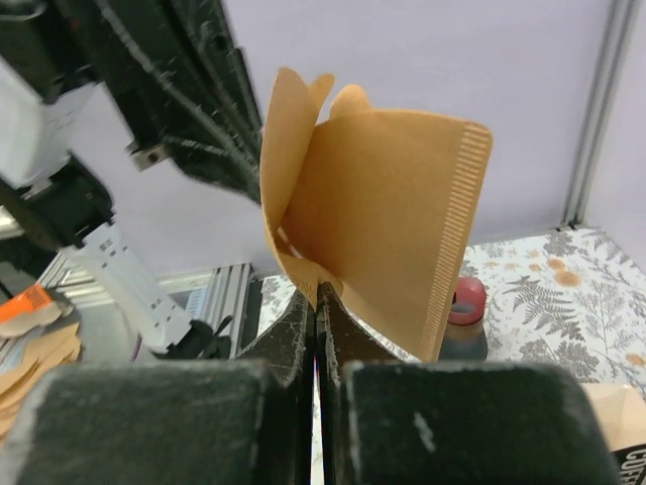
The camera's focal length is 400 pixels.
| real distance pixel 420,93 to pixel 263,433 (metres) | 0.740 |
| pixel 447,340 z-depth (metres) | 0.588 |
| shallower of pixel 58,79 and pixel 296,160 | pixel 296,160 |
| dist pixel 58,79 to pixel 631,228 (metres) | 0.866 |
| estimated depth of pixel 263,433 (metres) | 0.039 |
| camera-to-pixel 631,228 distance (metres) | 0.707 |
| lens-to-pixel 283,166 distance (metres) | 0.133 |
